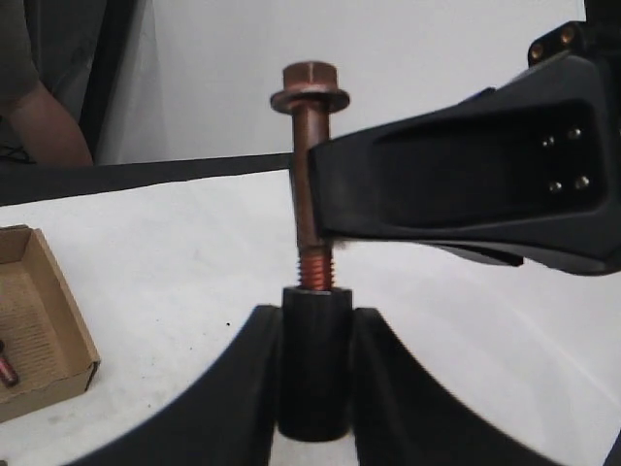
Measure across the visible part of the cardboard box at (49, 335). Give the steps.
True span ≈ 13.1 cm
Endpoints: (49, 249), (49, 405)
Apparent span = 405 - 249 = 156 px
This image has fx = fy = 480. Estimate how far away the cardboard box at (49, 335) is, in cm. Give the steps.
Depth = focal length · true span / apparent span = 480 · 13.1 / 156 = 40.3 cm
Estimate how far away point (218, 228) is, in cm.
61.0
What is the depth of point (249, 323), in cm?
10.4
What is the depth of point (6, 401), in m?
0.324
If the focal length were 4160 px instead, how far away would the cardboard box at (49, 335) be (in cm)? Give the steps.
Depth = focal length · true span / apparent span = 4160 · 13.1 / 156 = 349.3 cm
